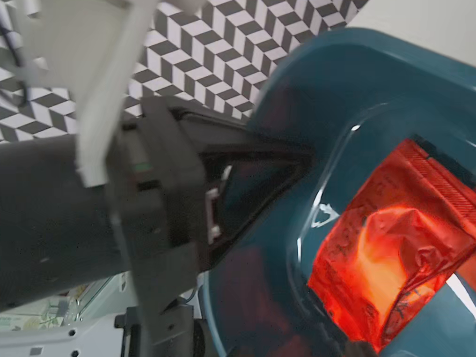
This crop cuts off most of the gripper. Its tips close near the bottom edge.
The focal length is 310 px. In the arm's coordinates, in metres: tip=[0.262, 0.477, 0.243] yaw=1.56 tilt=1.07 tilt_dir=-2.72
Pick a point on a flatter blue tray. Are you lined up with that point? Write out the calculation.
Flatter blue tray: at (356, 120)
Where the gripper would land if it went straight down: (395, 349)
Offset right in the picture ≈ 0.010 m, ignoring height (the point only appears left of the landing spot because of the viewpoint)
Offset up in the picture ≈ 0.108 m
Picture right, in the arm's axes = (cos(yaw), sin(yaw)) = (cos(1.56), sin(1.56)) = (0.011, 1.000)
Picture up, in the arm's axes = (-sin(yaw), cos(yaw)) = (-1.000, 0.011)
Move = offset right * picture right + offset up * picture up = 0.010 * (0.011, 1.000) + 0.108 * (-1.000, 0.011) = (-0.108, 0.011) m
Goal = tip + move = (0.262, 0.477) + (-0.108, 0.011) = (0.154, 0.488) m
Distance to move = sqrt((-0.108)^2 + 0.011^2) = 0.109 m
Lined up (within 0.02 m)? 0.109 >= 0.02, so no
